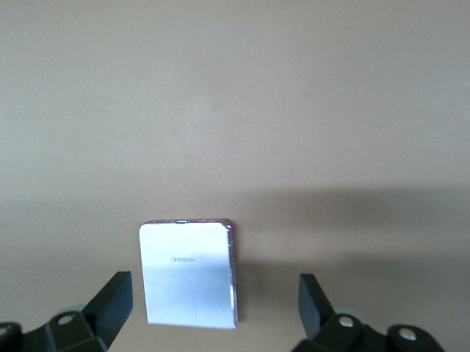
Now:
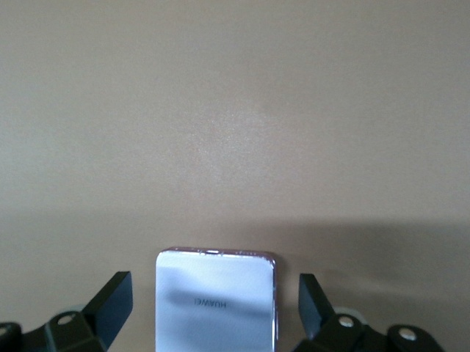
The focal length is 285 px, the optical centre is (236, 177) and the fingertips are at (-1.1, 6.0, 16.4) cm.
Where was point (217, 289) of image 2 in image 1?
[187, 249]
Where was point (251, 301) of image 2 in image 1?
[213, 256]
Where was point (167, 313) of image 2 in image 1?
[151, 270]
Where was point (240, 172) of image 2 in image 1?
[200, 158]
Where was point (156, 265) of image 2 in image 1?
[139, 235]
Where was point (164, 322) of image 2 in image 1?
[149, 277]
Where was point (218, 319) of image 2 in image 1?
[190, 271]
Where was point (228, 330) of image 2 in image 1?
[197, 278]
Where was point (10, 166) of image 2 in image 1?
[9, 164]
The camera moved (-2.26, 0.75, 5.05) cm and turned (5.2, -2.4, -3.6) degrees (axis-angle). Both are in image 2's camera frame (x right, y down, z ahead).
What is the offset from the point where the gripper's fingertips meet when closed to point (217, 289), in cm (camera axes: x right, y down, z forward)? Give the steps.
Match in image 1: (187, 249)
Lens distortion: small
Corrected for the turn = (187, 249) rotated by (-5.2, 2.4, 3.6) degrees = (193, 274)
Disparity in x = 193 - 217 = -24 px
Pixels from centre = 193 - 236 = -43 px
Depth = (focal length * move right - pixels from centre * move ahead) / disparity = (285 * (-2.26) - (-43) * 5.05) / (-24) = (-644.1 - (-217.15)) / (-24) = -426.95 / (-24) = 17.8 cm
Right of the camera = (x - centre x) * depth / focal length = (217 - 236) * 17.8 / 285 = -1.2 cm
Down from the camera = (y - centre y) * depth / focal length = (289 - 177) * 17.8 / 285 = 7.0 cm
From the fingertips = (right, down, depth) - fingertips = (-1.2, 7.0, 17.8) - (-1.1, 6.0, 16.4) = (-0.1, 1.0, 1.4) cm
Between the fingers? maybe
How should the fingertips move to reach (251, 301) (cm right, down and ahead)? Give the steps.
Match in image 1: (213, 256)
Lens distortion: small
Corrected for the turn = (213, 256) rotated by (-5.2, 2.4, 3.6) degrees = (219, 283)
Disparity in x = 219 - 251 = -32 px
Pixels from centre = 219 - 236 = -17 px
Depth = (focal length * move right - pixels from centre * move ahead) / disparity = (285 * (-2.26) - (-17) * 5.05) / (-32) = (-644.1 - (-85.85)) / (-32) = -558.25 / (-32) = 17.4 cm
Right of the camera = (x - centre x) * depth / focal length = (251 - 236) * 17.4 / 285 = 0.9 cm
Down from the camera = (y - centre y) * depth / focal length = (301 - 177) * 17.4 / 285 = 7.6 cm
From the fingertips = (right, down, depth) - fingertips = (0.9, 7.6, 17.4) - (-1.1, 6.0, 16.4) = (2.0, 1.6, 1.0) cm
Between the fingers? no
